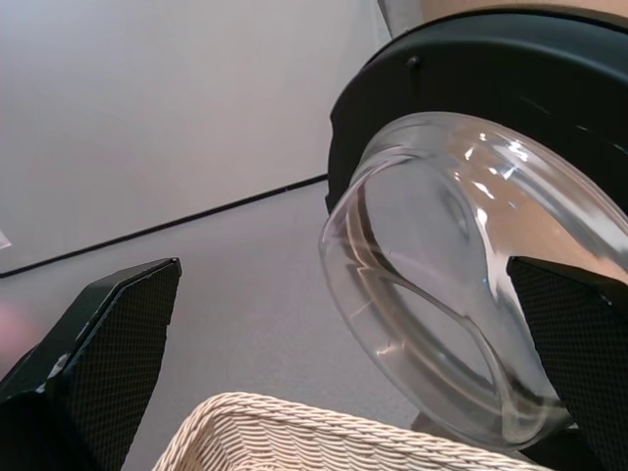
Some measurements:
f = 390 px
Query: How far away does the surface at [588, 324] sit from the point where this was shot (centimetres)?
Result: ~7.8 cm.
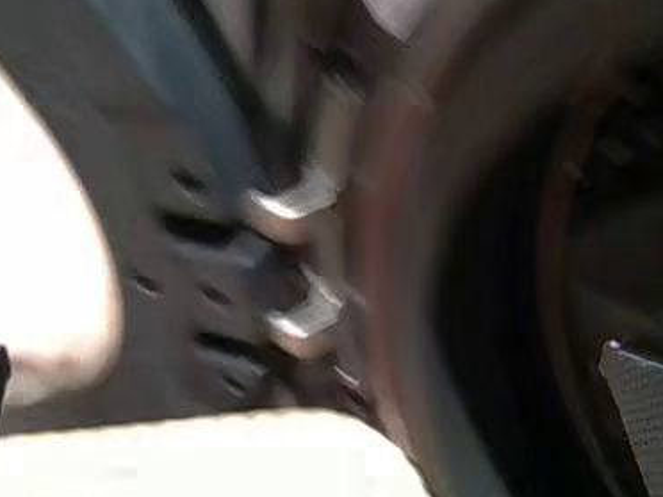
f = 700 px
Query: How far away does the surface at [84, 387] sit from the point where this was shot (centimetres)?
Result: ~34.2 cm.
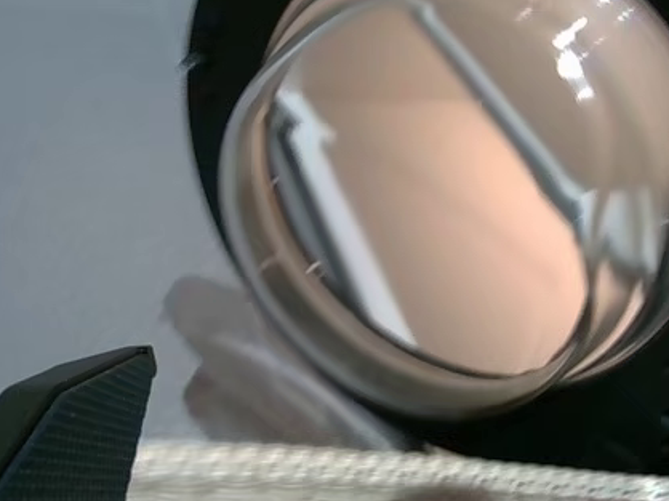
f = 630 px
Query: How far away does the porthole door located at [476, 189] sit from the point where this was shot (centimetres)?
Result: ~36.2 cm.
